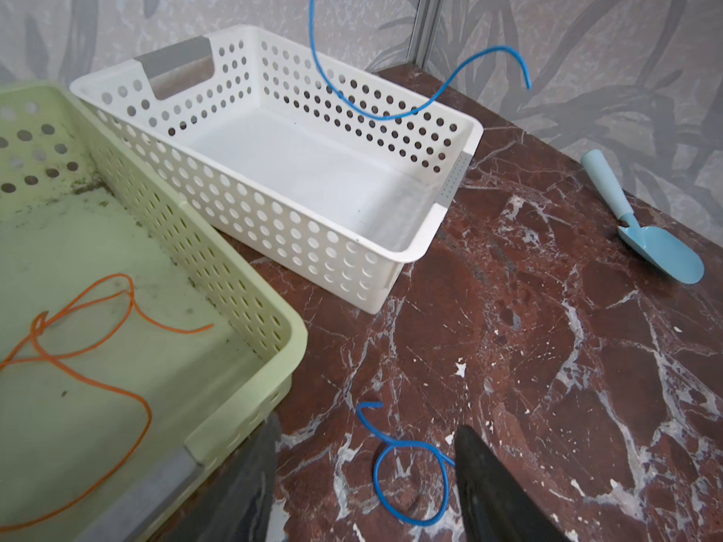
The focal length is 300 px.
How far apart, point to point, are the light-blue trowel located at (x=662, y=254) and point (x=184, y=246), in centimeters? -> 49.1 centimeters
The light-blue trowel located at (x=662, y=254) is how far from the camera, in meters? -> 0.346 meters
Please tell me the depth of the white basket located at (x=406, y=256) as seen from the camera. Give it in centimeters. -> 18.7 centimeters
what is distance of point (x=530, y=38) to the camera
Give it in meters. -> 0.495 meters
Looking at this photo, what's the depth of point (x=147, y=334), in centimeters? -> 21.7 centimeters
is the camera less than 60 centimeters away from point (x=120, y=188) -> yes
